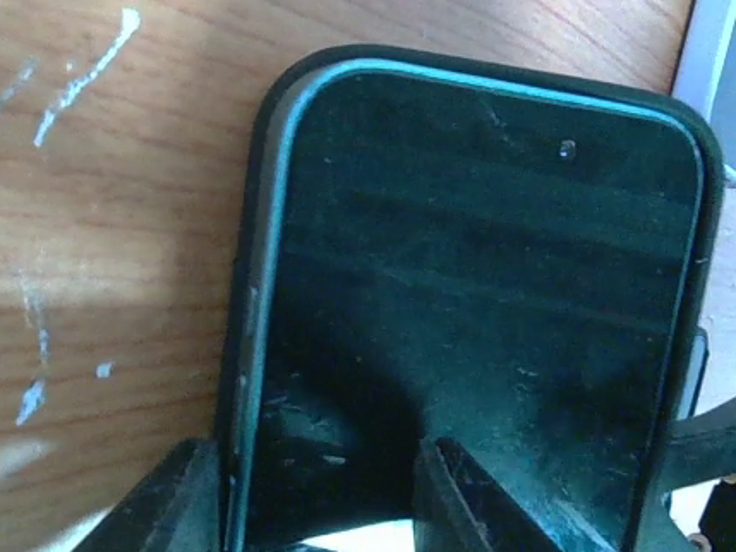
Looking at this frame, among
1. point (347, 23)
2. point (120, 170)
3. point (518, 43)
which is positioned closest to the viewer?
point (120, 170)

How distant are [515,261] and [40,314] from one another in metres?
0.065

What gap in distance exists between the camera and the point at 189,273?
9.4cm

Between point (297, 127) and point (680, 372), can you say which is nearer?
point (297, 127)

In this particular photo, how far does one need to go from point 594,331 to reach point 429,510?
1.53 inches

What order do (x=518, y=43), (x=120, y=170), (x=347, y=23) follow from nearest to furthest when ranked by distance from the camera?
(x=120, y=170), (x=347, y=23), (x=518, y=43)

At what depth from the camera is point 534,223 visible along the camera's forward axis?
9.8 cm

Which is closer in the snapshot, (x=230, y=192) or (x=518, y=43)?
(x=230, y=192)

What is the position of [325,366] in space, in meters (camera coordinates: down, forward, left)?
(0.012, 0.094, 0.006)

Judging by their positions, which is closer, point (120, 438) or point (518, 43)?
point (120, 438)

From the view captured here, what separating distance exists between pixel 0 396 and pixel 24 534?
20 mm

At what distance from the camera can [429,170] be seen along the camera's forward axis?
0.093m

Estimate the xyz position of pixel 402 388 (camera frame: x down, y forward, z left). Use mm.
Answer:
(16, 99, -5)

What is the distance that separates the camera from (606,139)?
9.8 cm

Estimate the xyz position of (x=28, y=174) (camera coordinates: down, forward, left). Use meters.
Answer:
(-0.012, 0.074, 0.039)

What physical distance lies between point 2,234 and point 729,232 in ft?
0.948

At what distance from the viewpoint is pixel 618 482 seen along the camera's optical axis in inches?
4.50

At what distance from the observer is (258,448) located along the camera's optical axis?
9.3 cm

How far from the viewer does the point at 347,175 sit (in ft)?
0.292

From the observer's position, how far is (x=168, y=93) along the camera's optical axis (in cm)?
8.5

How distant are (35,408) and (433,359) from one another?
0.178 feet

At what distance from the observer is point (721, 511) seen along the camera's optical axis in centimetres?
17.1
